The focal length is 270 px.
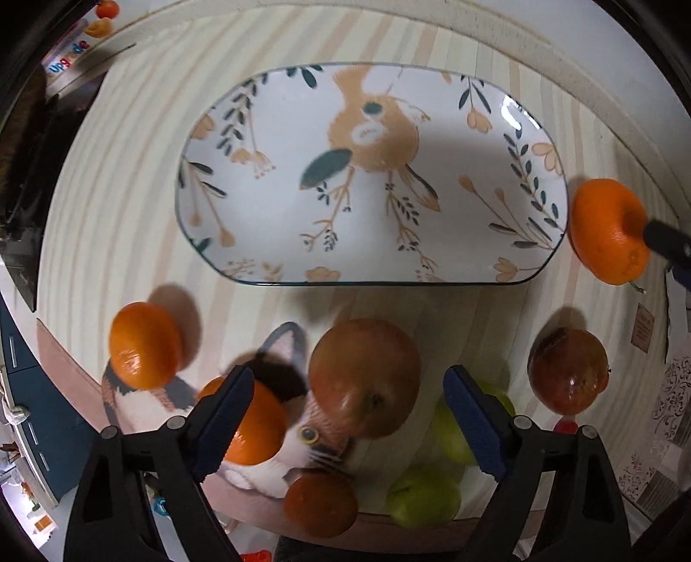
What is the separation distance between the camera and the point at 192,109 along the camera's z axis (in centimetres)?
16.5

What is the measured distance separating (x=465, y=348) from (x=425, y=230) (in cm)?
8.5

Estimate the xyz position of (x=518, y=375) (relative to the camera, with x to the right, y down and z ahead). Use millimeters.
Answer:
(135, 65, 169)

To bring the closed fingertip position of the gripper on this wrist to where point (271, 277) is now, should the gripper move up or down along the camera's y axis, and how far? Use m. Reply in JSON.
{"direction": "up", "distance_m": 0.043}

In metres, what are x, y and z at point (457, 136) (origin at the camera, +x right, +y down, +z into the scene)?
(0.081, -0.114, 0.157)

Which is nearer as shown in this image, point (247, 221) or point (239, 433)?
point (239, 433)

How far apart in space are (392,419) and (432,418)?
0.076m

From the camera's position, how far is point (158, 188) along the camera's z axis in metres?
0.169

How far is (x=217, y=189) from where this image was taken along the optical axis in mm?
156

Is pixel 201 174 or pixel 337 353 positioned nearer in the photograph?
pixel 337 353

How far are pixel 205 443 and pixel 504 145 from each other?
24.5 cm

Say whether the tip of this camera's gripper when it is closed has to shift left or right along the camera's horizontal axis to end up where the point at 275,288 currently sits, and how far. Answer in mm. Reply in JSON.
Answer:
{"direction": "left", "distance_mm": 47}

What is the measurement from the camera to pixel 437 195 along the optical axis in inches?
6.27

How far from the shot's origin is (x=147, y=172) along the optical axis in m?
0.168

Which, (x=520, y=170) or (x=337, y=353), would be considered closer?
(x=337, y=353)

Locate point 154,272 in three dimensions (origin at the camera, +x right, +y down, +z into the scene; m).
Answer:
(-0.154, -0.017, 0.171)

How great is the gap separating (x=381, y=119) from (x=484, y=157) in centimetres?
7.9

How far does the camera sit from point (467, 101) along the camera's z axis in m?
0.147

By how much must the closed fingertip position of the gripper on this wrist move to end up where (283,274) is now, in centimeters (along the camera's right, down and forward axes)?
(-3.5, -4.5, 1.4)

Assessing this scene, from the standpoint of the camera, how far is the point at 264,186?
0.527ft

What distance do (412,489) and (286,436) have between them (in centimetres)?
10.0

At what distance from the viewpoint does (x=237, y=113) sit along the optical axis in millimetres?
148

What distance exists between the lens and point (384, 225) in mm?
160

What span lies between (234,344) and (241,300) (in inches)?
1.26

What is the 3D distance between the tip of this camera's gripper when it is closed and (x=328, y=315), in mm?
46
